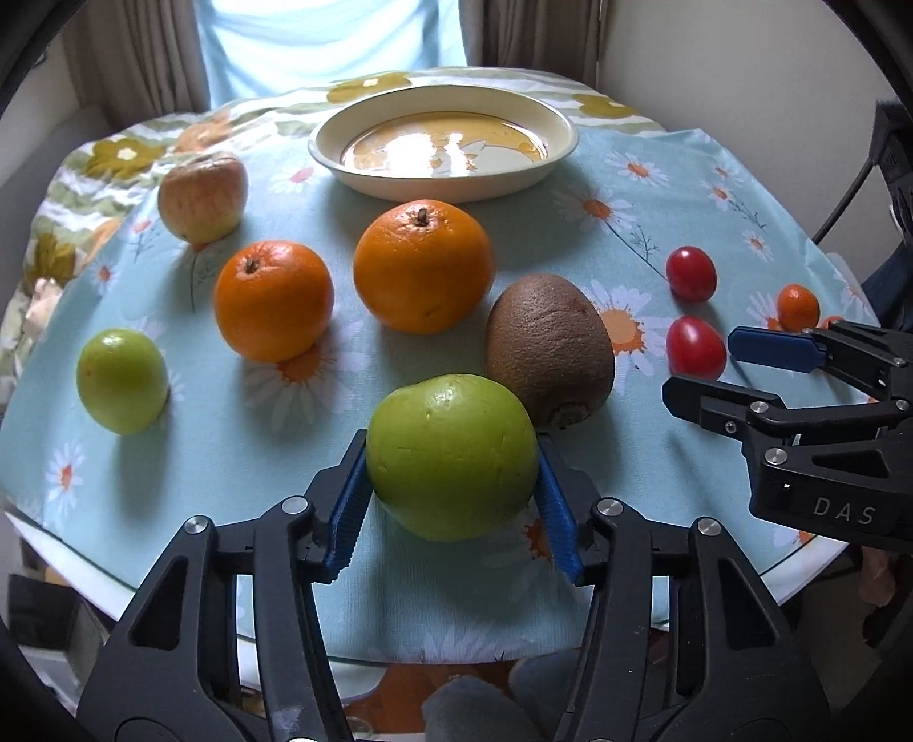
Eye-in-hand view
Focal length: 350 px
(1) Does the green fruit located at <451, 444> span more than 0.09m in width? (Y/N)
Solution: N
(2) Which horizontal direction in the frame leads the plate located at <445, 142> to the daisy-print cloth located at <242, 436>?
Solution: left
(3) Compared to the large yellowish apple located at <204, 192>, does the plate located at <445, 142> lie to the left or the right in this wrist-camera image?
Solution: right
